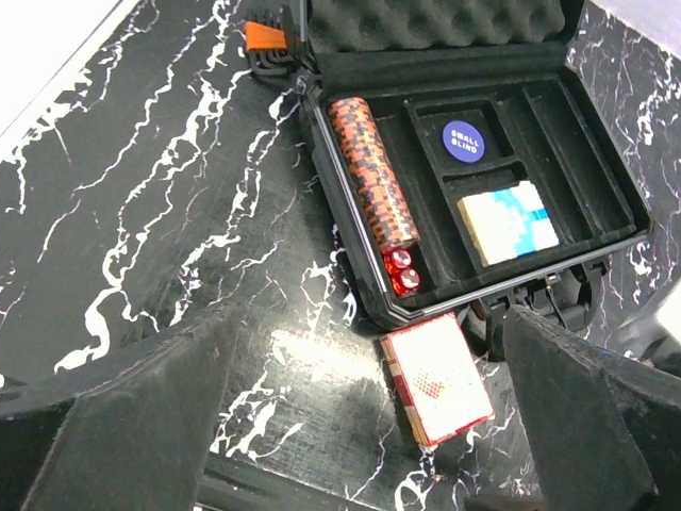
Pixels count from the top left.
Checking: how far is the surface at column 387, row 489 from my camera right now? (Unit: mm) The camera sees the surface at column 387, row 489 at a depth of 343mm.
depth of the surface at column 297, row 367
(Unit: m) The distance between the lens and the surface at column 297, row 367 is 0.356m.
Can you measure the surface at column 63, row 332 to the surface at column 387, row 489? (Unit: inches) The distance from the surface at column 63, row 332 to the surface at column 387, row 489 is 10.1in.
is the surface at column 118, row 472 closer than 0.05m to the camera No.
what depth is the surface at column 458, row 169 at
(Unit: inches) From the lens, the surface at column 458, row 169 is about 17.2in away.
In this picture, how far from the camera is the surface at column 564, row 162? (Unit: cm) The camera is separated from the surface at column 564, row 162 by 49.3cm.
